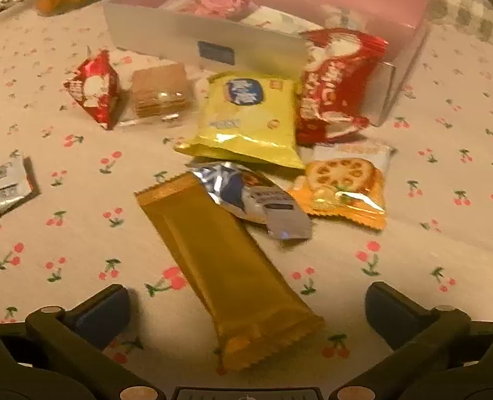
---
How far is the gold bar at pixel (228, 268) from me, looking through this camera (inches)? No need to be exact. About 6 inches
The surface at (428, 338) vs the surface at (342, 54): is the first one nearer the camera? Yes
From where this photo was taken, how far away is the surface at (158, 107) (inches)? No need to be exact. About 9 inches
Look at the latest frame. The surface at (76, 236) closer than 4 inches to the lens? No
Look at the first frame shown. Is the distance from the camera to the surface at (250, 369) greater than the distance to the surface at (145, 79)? No
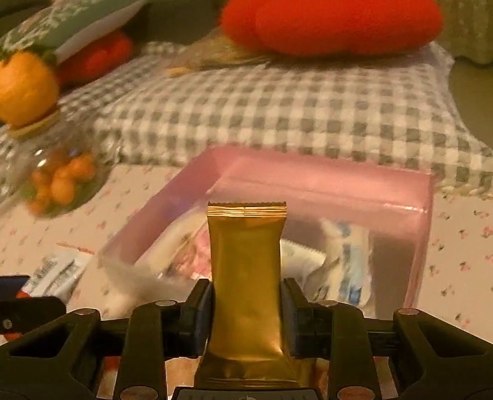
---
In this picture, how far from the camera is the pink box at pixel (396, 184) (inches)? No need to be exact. About 14 inches
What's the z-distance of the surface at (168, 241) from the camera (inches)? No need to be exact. About 13 inches
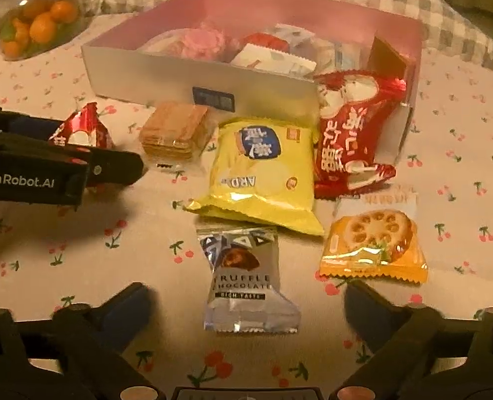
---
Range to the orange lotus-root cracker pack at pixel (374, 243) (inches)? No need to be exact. About 6 inches
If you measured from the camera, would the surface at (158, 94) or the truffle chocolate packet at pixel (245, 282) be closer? The truffle chocolate packet at pixel (245, 282)
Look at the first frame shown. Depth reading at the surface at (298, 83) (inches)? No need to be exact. About 9 inches
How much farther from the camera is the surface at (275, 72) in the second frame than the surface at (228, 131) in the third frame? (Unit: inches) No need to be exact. 13 inches
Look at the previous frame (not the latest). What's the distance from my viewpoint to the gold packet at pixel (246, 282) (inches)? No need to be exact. About 5 inches
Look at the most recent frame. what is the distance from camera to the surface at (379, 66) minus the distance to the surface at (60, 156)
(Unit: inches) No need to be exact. About 5 inches
